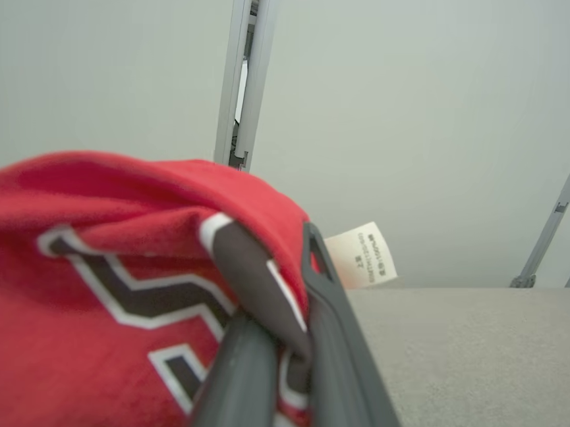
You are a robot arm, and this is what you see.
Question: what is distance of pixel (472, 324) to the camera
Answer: approximately 45.8 cm

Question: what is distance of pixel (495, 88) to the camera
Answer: approximately 75.4 cm

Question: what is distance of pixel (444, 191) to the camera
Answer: approximately 83.9 cm

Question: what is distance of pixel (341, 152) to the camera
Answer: approximately 71.4 cm

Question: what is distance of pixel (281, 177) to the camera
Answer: approximately 69.9 cm

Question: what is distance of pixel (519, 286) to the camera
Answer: approximately 109.8 cm

